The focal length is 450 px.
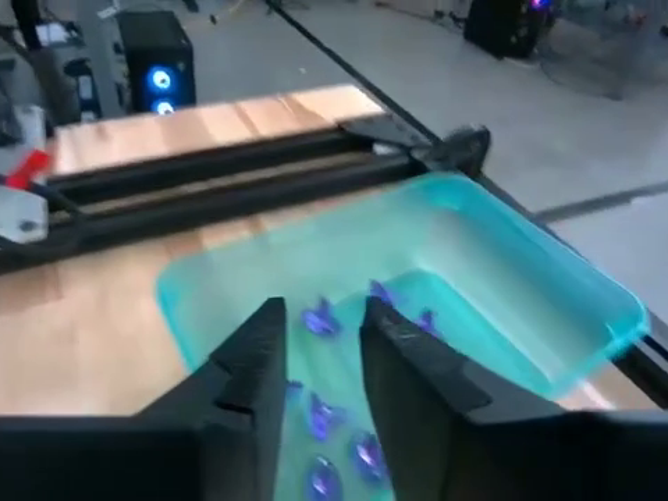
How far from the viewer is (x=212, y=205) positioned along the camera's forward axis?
31.2cm

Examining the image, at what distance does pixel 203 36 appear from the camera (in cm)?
303.2

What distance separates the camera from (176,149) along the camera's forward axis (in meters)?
0.39

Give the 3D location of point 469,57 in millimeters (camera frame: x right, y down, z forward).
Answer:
(857, -1232, 2962)

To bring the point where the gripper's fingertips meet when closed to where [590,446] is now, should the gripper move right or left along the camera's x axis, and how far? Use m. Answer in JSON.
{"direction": "right", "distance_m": 0.023}

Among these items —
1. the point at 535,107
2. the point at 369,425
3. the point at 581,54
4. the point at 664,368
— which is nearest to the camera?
the point at 369,425

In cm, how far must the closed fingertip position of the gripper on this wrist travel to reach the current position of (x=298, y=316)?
15.1

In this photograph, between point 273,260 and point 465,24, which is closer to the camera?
point 273,260

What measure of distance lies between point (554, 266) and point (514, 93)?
2632 mm

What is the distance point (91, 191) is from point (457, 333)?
261 mm

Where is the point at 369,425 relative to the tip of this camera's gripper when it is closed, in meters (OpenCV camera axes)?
(0.017, 0.066, 0.110)

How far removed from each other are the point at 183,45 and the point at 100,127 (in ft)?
4.28

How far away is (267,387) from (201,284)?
141 mm

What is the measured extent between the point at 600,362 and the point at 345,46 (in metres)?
3.14

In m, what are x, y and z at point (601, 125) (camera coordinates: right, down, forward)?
(1.310, -0.614, 2.344)

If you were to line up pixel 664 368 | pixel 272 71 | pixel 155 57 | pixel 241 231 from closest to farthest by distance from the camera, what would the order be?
1. pixel 664 368
2. pixel 241 231
3. pixel 155 57
4. pixel 272 71

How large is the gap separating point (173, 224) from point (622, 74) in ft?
10.24

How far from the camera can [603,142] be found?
220.5 cm

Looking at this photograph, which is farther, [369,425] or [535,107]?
[535,107]

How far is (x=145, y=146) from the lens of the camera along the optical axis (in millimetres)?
389

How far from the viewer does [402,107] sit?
7.699 ft

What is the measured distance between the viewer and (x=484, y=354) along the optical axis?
260mm

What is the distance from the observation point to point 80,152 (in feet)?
1.23

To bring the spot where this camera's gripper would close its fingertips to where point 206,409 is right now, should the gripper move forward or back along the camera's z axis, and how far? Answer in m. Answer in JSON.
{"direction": "back", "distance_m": 0.052}

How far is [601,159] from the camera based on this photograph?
2090mm

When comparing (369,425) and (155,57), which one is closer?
(369,425)

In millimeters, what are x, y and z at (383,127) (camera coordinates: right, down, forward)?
(42, -107, 397)
